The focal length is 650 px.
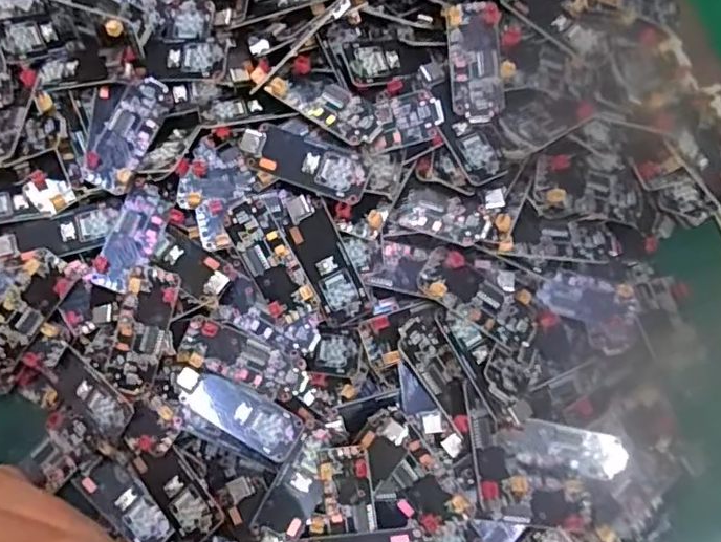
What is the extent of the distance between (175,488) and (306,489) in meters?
0.050

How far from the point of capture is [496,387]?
0.823 feet

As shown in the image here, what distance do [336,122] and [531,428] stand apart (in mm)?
142

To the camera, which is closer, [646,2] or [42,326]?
[42,326]

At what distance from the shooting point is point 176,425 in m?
0.250

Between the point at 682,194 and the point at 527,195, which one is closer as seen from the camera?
the point at 527,195

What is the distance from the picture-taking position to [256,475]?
9.99 inches

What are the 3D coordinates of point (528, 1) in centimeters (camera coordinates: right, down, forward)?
(6.9, -11.1, 27.8)

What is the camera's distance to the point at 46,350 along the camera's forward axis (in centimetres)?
25.1

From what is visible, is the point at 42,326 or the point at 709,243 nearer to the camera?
the point at 42,326

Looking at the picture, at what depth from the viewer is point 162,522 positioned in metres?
0.243

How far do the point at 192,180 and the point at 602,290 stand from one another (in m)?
0.177

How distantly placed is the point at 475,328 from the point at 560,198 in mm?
61

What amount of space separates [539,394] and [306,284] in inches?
4.07

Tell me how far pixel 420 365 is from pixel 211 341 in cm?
8.2

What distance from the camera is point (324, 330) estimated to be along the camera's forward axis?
0.261m

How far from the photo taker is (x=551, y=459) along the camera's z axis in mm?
265

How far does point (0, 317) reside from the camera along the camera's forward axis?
0.806ft

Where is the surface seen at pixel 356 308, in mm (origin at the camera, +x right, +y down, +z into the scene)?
(-2, 15, 252)

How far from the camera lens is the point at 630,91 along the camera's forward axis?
28.7 cm

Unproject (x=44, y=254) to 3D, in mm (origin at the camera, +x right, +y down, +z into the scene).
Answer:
(-124, -7, 246)
